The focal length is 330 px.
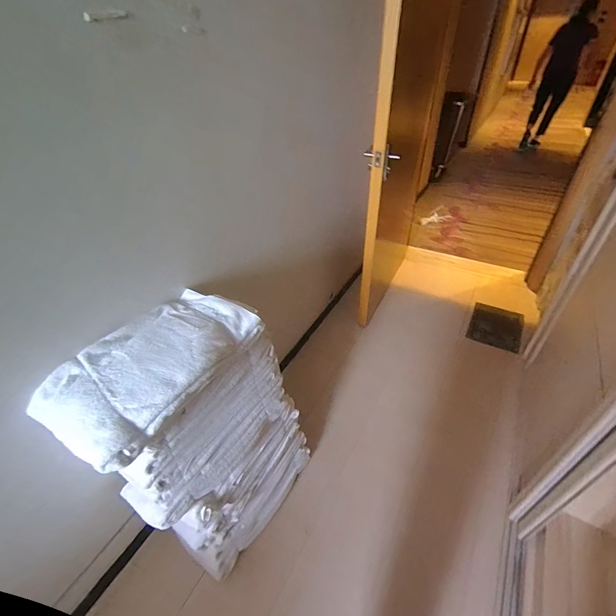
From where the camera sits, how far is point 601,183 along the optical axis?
175.4 centimetres

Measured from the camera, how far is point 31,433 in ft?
2.462

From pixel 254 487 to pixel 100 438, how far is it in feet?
2.084

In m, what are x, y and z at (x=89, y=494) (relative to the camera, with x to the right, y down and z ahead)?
(-0.661, 0.565, 1.005)

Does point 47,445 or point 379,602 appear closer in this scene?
point 47,445

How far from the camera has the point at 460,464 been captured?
1390 mm

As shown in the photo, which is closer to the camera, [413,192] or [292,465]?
[292,465]

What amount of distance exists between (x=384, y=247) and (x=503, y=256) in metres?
0.971

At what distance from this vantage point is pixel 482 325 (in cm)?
188.9

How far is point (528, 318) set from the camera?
214.8 cm

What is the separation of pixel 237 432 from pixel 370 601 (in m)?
0.709

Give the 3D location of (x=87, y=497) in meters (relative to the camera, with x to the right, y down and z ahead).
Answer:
(-0.663, 0.568, 0.998)

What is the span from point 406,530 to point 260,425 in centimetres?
67.2

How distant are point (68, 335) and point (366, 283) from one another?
1.413m

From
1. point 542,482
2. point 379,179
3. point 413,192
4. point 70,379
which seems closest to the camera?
point 70,379

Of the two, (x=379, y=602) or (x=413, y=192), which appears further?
(x=413, y=192)

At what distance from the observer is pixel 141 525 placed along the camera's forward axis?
1.224m

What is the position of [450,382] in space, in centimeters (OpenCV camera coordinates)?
(75.0, 39.3, 174.4)

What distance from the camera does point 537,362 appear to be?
62.94 inches

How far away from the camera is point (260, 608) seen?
3.599 feet

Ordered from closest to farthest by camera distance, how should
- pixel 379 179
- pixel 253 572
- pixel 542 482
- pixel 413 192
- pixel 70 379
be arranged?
pixel 70 379 < pixel 542 482 < pixel 253 572 < pixel 379 179 < pixel 413 192

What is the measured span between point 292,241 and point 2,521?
1379 millimetres

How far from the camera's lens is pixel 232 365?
929mm
